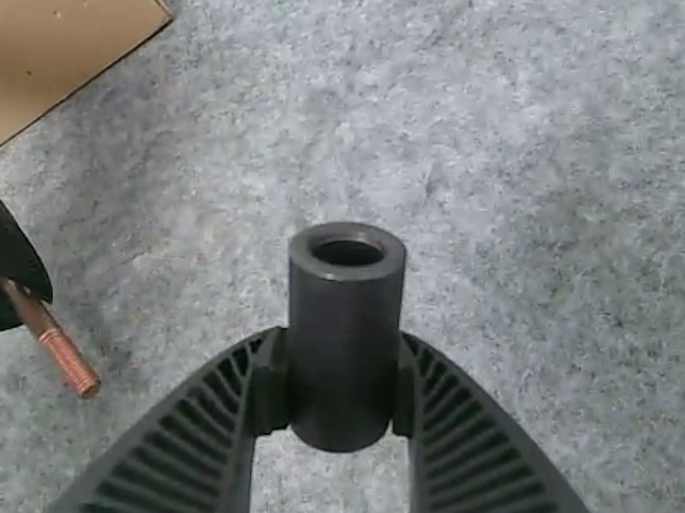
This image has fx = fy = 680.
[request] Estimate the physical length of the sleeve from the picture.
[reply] around 1.7 inches
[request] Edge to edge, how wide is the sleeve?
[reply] around 0.8 inches
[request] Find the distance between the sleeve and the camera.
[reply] around 4.4 inches
